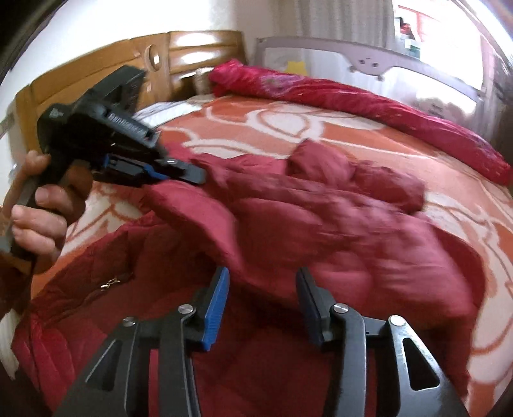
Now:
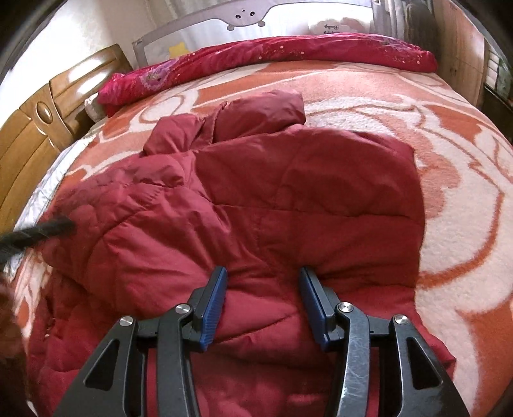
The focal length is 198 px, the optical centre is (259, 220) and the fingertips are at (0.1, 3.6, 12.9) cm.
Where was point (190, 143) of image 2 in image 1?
[345, 184]
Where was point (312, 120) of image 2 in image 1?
[424, 208]
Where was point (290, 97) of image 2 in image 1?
[421, 186]
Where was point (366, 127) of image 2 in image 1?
[455, 230]
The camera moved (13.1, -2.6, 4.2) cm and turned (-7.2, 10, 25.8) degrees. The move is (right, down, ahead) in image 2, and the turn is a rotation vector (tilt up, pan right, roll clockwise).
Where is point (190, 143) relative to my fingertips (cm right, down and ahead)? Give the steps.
Match in image 1: (345, 184)
Lens distortion: too large to triangulate
Depth by eye: about 24.0 cm
Right of the camera: about -9.3 cm
Down from the camera: about -10.3 cm
From the fingertips = (right, down, depth) - fingertips = (-9.3, -10.3, 24.0) - (0.1, 3.6, 12.9) = (-9.4, -13.9, 11.1) cm
Between the fingers? no
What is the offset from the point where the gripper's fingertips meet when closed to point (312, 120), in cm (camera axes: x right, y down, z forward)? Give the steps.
Match in image 1: (424, 208)
Lens distortion: too large to triangulate
Depth by eye: about 27.3 cm
Right of the camera: about 8.2 cm
Down from the camera: about -15.6 cm
From the fingertips = (right, down, depth) - fingertips = (8.2, -15.6, 27.3) - (0.1, 3.6, 12.9) = (8.1, -19.2, 14.4) cm
Between the fingers? no
